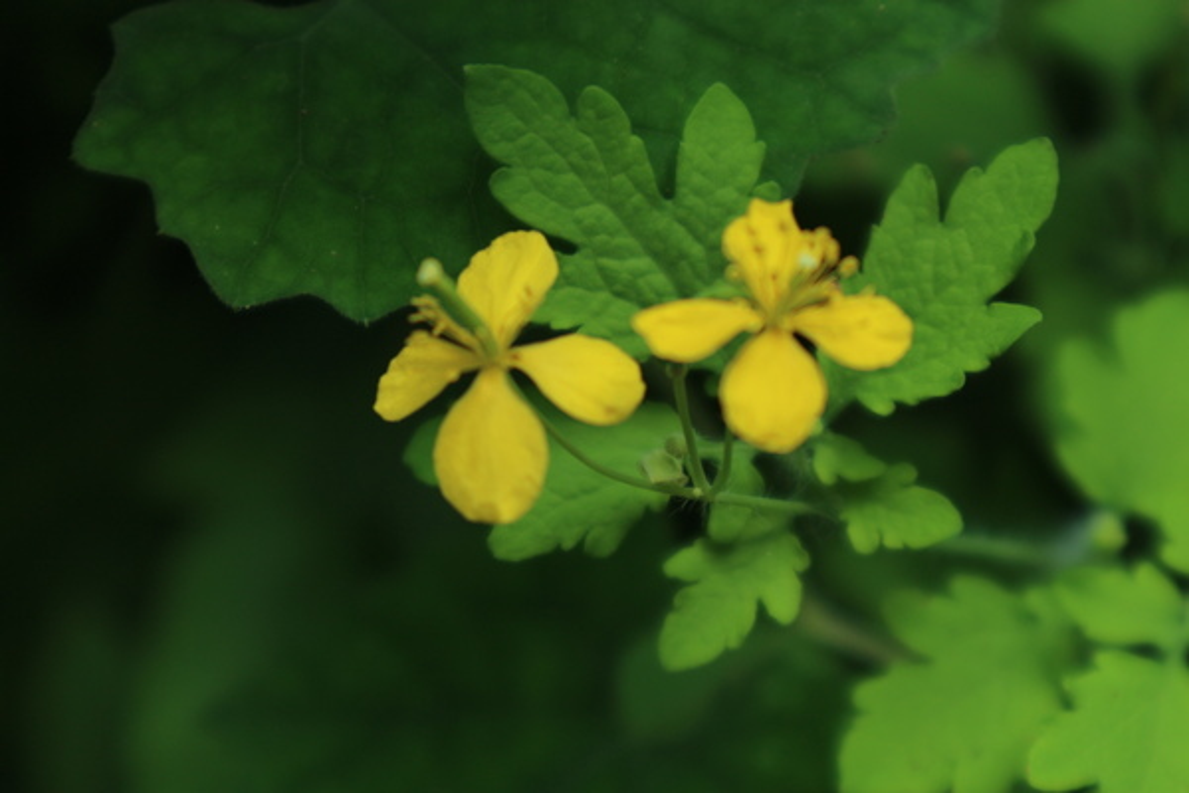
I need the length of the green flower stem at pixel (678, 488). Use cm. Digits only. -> 2.3
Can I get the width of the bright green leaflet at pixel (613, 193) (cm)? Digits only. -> 2.2
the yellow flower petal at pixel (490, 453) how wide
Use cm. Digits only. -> 0.8
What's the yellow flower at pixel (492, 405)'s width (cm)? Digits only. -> 2.0
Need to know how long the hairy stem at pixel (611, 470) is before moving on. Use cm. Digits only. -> 1.3
